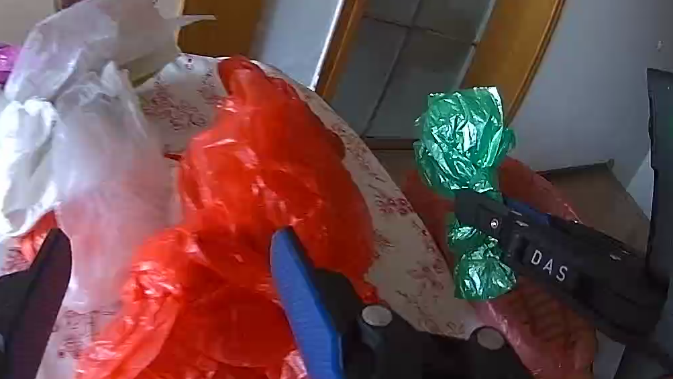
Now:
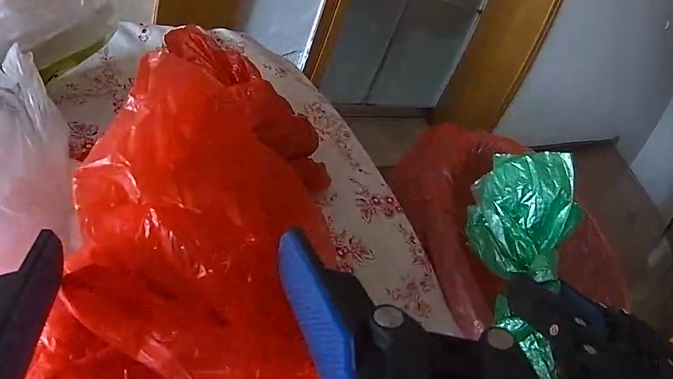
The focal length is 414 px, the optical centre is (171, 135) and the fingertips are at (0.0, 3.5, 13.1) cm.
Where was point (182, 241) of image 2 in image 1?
[281, 202]
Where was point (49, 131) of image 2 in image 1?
[148, 134]
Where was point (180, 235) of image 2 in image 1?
[281, 198]
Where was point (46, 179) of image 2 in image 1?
[150, 171]
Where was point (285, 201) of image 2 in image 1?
[342, 179]
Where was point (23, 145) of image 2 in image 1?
[131, 142]
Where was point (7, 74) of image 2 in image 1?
[109, 85]
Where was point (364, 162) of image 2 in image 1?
[380, 172]
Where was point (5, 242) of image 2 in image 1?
[123, 218]
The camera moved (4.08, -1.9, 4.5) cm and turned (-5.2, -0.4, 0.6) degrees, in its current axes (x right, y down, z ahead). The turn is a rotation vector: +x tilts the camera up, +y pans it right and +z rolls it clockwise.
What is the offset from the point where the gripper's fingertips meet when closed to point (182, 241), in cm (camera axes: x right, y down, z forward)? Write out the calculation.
In image 1: (281, 202)
Lens distortion: small
Corrected for the turn = (281, 202) rotated by (5.2, 0.4, -0.6) degrees = (283, 163)
Disparity in x = 283 - 182 = 101 px
Pixels from centre = 283 - 171 = 112 px
Depth = (focal length · move right - pixels from centre · move ahead) / disparity = (414 · 4.08 - 112 · 4.5) / 101 = (1689.12 - 504) / 101 = 1185.12 / 101 = 11.7 cm
Right of the camera = (x - centre x) · depth / focal length = (182 - 171) · 11.7 / 414 = 0.3 cm
Down from the camera = (y - centre y) · depth / focal length = (241 - 135) · 11.7 / 414 = 3.0 cm
From the fingertips = (right, down, depth) - fingertips = (0.3, 3.0, 11.7) - (0.0, 3.5, 13.1) = (0.3, -0.5, -1.4) cm
Would the fingertips close on that exact spot? yes
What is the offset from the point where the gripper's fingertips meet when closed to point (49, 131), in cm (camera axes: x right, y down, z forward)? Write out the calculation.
In image 1: (148, 134)
Lens distortion: small
Corrected for the turn = (148, 134) rotated by (5.2, 0.4, -0.6) degrees = (151, 97)
Disparity in x = 151 - 49 = 102 px
Pixels from centre = 151 - 171 = -20 px
Depth = (focal length · move right - pixels from centre · move ahead) / disparity = (414 · 4.08 - (-20) · 4.5) / 102 = (1689.12 - (-90)) / 102 = 1779.12 / 102 = 17.4 cm
Right of the camera = (x - centre x) · depth / focal length = (49 - 171) · 17.4 / 414 = -5.1 cm
Down from the camera = (y - centre y) · depth / focal length = (131 - 135) · 17.4 / 414 = -0.2 cm
From the fingertips = (right, down, depth) - fingertips = (-5.1, -0.2, 17.4) - (0.0, 3.5, 13.1) = (-5.1, -3.7, 4.3) cm
Would the fingertips close on that exact spot? no
